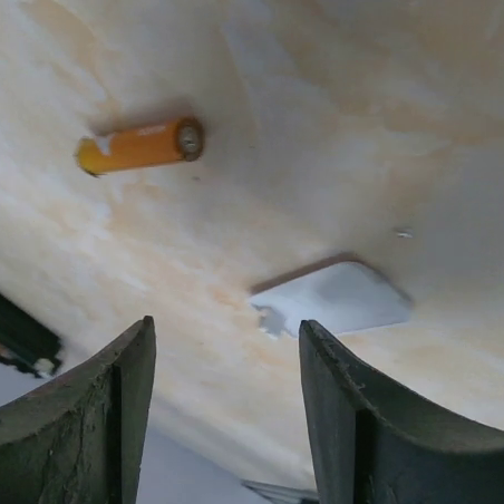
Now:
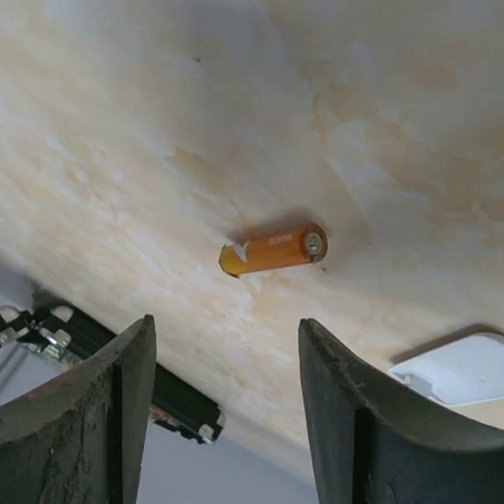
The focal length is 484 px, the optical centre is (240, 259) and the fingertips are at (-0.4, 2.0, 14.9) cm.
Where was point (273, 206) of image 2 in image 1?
[149, 88]
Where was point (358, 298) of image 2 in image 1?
[227, 216]
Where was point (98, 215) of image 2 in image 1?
out of view
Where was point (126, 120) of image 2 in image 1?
out of view
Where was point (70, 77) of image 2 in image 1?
out of view
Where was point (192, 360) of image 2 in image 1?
[35, 287]
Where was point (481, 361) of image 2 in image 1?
[341, 294]
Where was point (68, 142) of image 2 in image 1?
out of view
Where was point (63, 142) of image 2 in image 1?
out of view
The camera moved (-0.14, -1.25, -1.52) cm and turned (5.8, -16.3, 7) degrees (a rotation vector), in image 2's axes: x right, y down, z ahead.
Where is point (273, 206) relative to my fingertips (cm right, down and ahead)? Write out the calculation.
Same point in image 1: (149, 88)
Lens distortion: small
With the camera's turn undone = (149, 88) rotated by (-5.8, 16.3, -7) degrees = (272, 147)
Disparity in y = 147 - 206 = -59 px
Pixels from centre = 147 - 259 = -112 px
Depth = (focal length * move down - pixels from centre * move ahead) / disparity = (484 * (-1.25) - (-112) * (-1.52)) / (-59) = (-605 - 170.24) / (-59) = -775.24 / (-59) = 13.1 cm
Right of the camera = (x - centre x) * depth / focal length = (273 - 240) * 13.1 / 484 = 0.9 cm
Down from the camera = (y - centre y) * depth / focal length = (206 - 259) * 13.1 / 484 = -1.4 cm
Offset = (right, down, depth) - fingertips = (0.9, -1.4, 13.1) - (-0.4, 2.0, 14.9) = (1.3, -3.4, -1.8) cm
Would closing now pinch that exact spot? no
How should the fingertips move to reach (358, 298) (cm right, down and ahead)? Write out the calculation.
Same point in image 1: (227, 216)
Lens distortion: small
With the camera's turn undone = (227, 216) rotated by (-5.8, 16.3, -7) degrees = (365, 258)
Disparity in y = 258 - 298 = -40 px
Pixels from centre = 258 - 259 = -1 px
Depth = (focal length * move down - pixels from centre * move ahead) / disparity = (484 * (-1.25) - (-1) * (-1.52)) / (-40) = (-605 - 1.52) / (-40) = -606.52 / (-40) = 15.2 cm
Right of the camera = (x - centre x) * depth / focal length = (358 - 240) * 15.2 / 484 = 3.7 cm
Down from the camera = (y - centre y) * depth / focal length = (298 - 259) * 15.2 / 484 = 1.2 cm
Offset = (right, down, depth) - fingertips = (3.7, 1.2, 15.2) - (-0.4, 2.0, 14.9) = (4.1, -0.8, 0.3) cm
Would closing now pinch that exact spot? maybe
